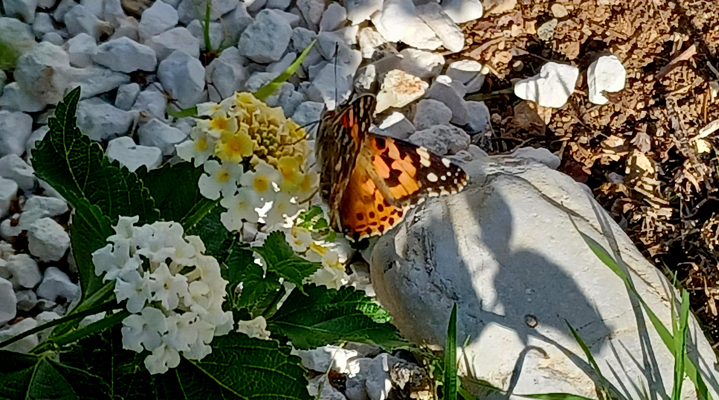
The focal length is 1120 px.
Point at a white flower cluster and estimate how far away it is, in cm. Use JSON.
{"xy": [164, 291], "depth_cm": 23.4}
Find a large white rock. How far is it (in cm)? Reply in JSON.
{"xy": [549, 85], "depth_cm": 45.6}
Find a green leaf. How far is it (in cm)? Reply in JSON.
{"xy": [333, 319], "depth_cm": 28.8}
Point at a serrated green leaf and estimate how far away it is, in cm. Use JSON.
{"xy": [238, 373], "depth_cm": 25.6}
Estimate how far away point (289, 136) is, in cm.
26.8
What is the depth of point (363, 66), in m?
0.451
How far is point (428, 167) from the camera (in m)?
0.370
